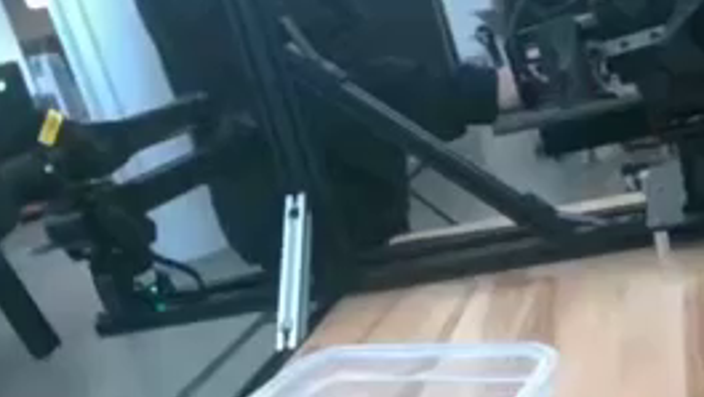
Checking: how far is the spot at pixel column 636, row 393 from my camera right now?
a: 0.50m
b: 0.19m
c: 0.79m
d: 0.31m
=> a
Checking: how far is the spot at pixel column 569, row 94 from my camera right now?
a: 0.58m
b: 2.18m
c: 1.12m
=> a
Checking: how far is the spot at pixel column 566, row 329 from my camera right now?
a: 0.62m
b: 2.39m
c: 1.22m
=> a
Checking: how far is the spot at pixel column 649, row 193 from my camera right now?
a: 2.36m
b: 4.14m
c: 1.34m
d: 0.76m
=> d
Checking: how far is the spot at pixel column 433, row 302 from my camera right now?
a: 1.08m
b: 1.56m
c: 0.75m
d: 0.52m
=> c
Checking: how far is the spot at pixel column 4, row 371 from my camera right now?
a: 3.88m
b: 2.22m
=> a
Length of the straight line joining the spot at pixel column 433, row 302 and the spot at pixel column 566, row 329?
a: 0.16m
b: 0.10m
=> a
How far from the camera would you say the spot at pixel column 566, row 395 is?
a: 0.52m
b: 0.81m
=> a
